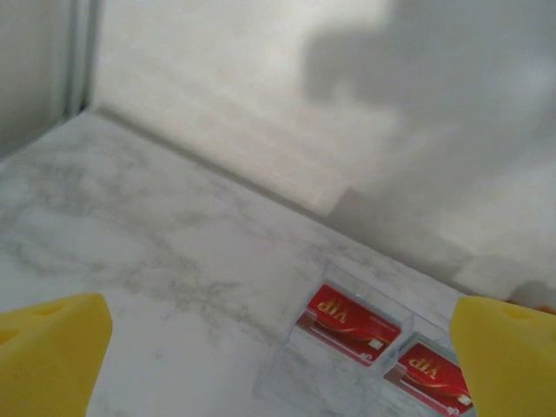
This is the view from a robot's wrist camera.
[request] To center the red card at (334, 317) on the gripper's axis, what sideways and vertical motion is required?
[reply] right 2.0 in; down 6.8 in
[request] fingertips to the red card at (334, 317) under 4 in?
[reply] no
